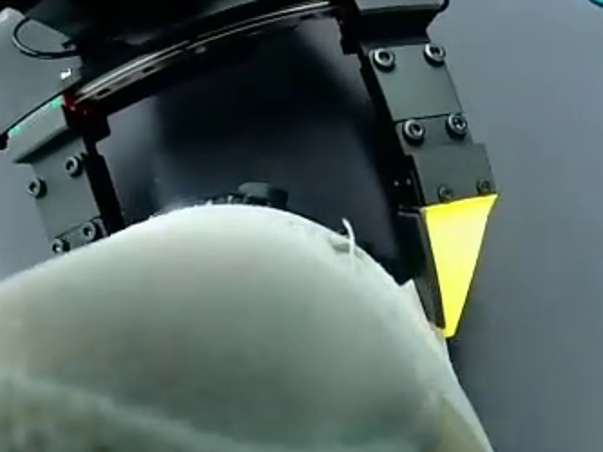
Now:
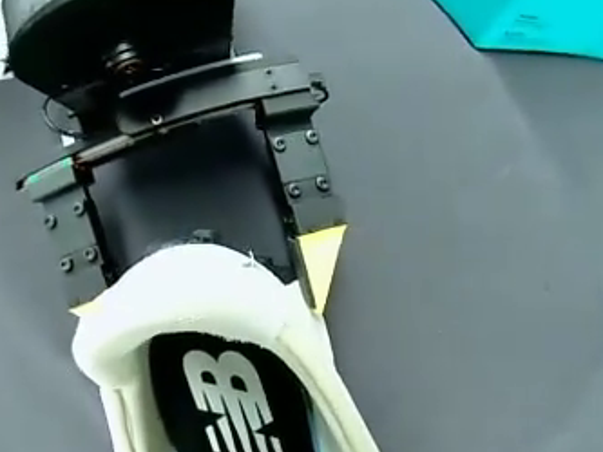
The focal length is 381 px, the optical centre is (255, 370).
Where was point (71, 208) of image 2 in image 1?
[63, 167]
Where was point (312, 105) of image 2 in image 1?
[428, 6]
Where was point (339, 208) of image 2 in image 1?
[484, 166]
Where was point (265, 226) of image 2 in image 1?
[362, 199]
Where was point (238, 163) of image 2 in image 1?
[319, 110]
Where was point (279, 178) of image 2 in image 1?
[388, 114]
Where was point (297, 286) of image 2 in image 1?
[414, 290]
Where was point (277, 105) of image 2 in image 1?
[375, 0]
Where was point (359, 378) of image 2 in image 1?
[485, 429]
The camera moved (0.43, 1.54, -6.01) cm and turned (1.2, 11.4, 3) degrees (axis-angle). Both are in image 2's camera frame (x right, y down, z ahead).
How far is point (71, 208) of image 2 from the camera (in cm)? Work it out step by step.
Match in image 1: (63, 167)
Lens distortion: too large to triangulate
Depth by eye ≈ 13.5 cm
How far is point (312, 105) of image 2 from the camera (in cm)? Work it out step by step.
Match in image 1: (428, 6)
Lens distortion: too large to triangulate
Depth by eye ≈ 12.0 cm
